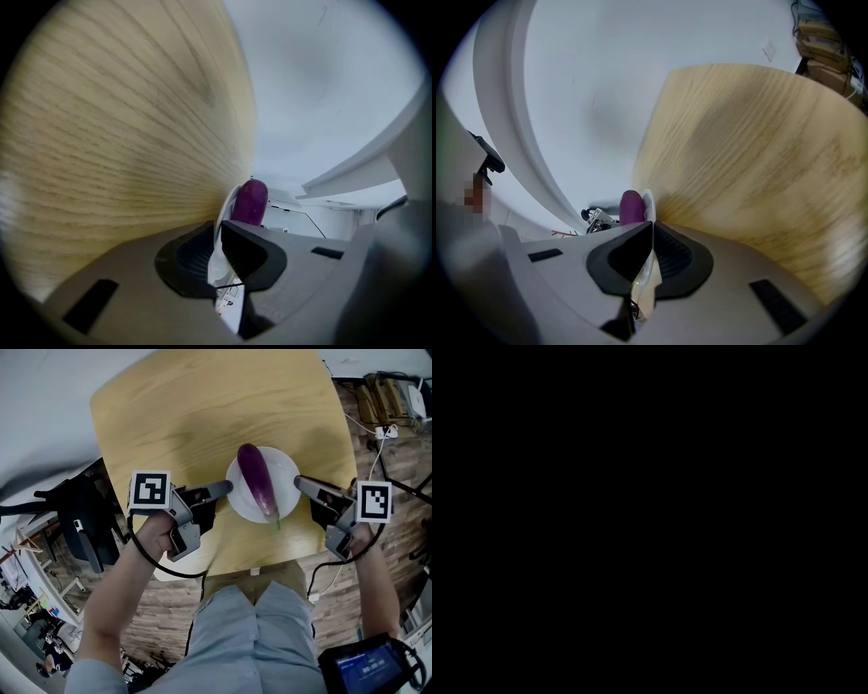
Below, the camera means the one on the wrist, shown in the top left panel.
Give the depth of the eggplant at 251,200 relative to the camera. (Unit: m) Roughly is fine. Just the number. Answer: 0.14
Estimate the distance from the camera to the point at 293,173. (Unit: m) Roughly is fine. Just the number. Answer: 0.86
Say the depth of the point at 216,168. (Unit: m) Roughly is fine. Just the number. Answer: 0.13
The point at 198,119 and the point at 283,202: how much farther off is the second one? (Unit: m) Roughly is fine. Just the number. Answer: 1.63
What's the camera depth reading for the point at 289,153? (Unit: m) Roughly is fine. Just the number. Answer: 0.58
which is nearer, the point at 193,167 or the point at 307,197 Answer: point at 193,167
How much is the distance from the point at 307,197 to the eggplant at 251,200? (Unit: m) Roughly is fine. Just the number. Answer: 1.69
